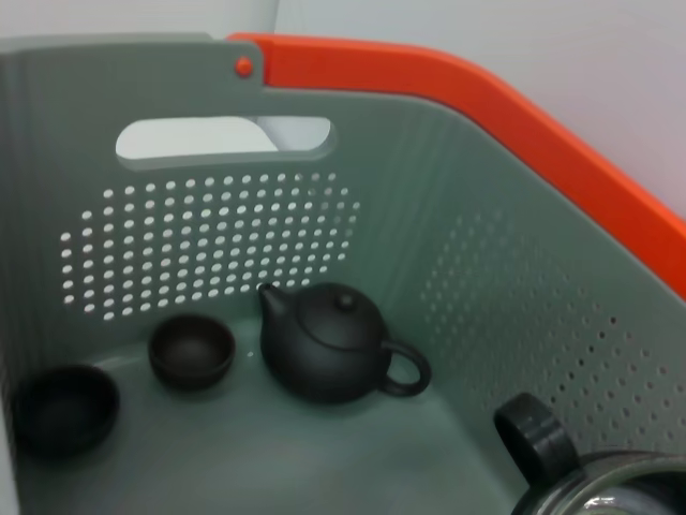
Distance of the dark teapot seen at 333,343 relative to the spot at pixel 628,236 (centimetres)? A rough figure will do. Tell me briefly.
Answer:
That's roughly 17 centimetres.
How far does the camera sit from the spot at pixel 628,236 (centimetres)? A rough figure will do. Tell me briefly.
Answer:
It's about 30 centimetres away.
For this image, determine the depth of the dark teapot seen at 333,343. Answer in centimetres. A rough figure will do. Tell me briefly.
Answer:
It's about 37 centimetres away.
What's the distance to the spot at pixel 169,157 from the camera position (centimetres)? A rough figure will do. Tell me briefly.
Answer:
The camera is 33 centimetres from the spot at pixel 169,157.
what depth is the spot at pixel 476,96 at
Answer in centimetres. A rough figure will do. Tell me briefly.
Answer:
Maybe 35 centimetres.
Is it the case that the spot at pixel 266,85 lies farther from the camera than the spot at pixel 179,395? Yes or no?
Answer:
no
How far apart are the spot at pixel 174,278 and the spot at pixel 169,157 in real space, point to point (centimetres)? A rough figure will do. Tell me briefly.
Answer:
They're about 8 centimetres apart.
